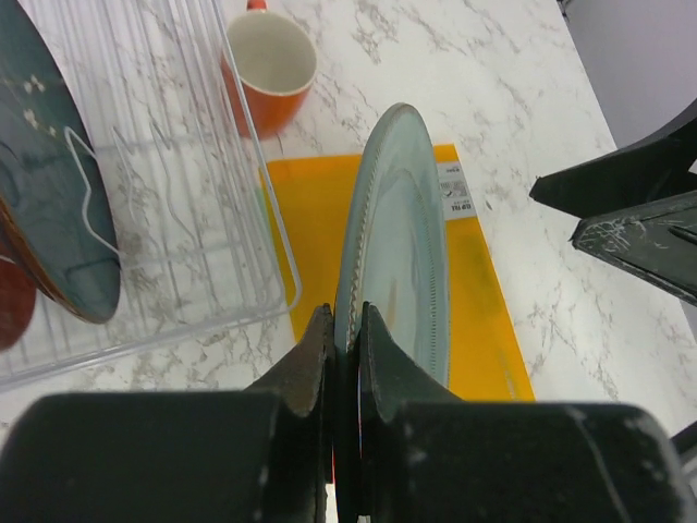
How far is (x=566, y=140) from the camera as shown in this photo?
61.2cm

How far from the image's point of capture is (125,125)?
40.2cm

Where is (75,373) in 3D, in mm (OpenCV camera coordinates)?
(-228, 90, 345)

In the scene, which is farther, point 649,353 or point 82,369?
point 649,353

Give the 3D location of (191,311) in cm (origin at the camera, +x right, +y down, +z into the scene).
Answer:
(-14.9, 4.4, 38.7)

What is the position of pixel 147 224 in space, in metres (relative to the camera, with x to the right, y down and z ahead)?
(-0.190, -0.035, 0.390)

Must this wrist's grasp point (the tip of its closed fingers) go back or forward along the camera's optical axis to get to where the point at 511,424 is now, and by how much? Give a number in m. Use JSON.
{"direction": "back", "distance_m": 0.116}

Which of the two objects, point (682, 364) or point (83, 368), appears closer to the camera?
point (83, 368)

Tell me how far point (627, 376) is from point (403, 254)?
0.501m

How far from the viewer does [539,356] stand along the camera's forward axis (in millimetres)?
510

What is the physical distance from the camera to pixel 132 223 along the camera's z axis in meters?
0.385

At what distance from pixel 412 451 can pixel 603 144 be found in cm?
73.8

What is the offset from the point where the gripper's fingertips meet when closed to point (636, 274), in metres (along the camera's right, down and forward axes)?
(0.123, -0.014, 0.033)

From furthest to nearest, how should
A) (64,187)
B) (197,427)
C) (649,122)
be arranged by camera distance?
(649,122), (64,187), (197,427)

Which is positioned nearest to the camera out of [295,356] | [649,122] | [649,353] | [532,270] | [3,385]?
[295,356]

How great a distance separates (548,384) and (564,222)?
216 millimetres

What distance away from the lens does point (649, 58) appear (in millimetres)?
642

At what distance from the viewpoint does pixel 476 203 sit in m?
0.528

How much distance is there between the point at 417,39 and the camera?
55.5 cm

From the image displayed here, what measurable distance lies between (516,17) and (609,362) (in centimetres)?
51.1

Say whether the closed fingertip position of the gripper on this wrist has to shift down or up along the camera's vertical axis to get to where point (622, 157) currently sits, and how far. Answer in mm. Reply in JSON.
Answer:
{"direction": "up", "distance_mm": 81}

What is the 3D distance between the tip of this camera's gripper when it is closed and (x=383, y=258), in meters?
0.044

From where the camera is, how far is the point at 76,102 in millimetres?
392

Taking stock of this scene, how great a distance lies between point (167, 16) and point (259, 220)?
238mm

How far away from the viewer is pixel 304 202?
44.5cm

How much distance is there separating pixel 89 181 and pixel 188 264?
10.5cm

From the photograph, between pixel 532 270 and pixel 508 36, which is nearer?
pixel 532 270
